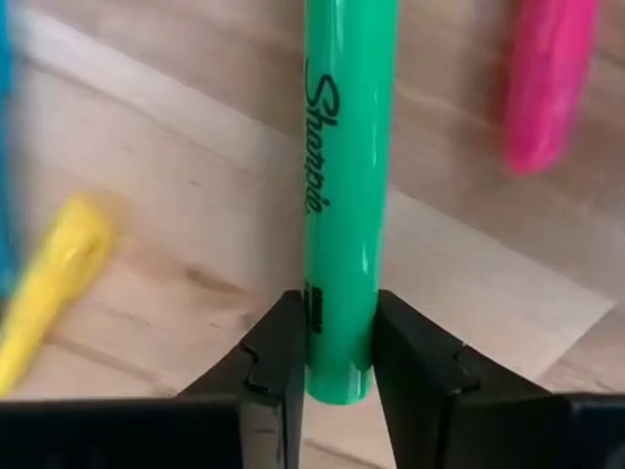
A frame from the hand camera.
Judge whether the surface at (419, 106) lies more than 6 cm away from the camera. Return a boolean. true
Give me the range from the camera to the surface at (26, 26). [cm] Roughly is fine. 9 cm
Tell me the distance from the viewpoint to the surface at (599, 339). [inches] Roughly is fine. 5 in
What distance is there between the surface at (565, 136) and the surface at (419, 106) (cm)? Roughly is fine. 3 cm
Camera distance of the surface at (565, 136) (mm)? 93 mm
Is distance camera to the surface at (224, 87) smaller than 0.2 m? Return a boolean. true
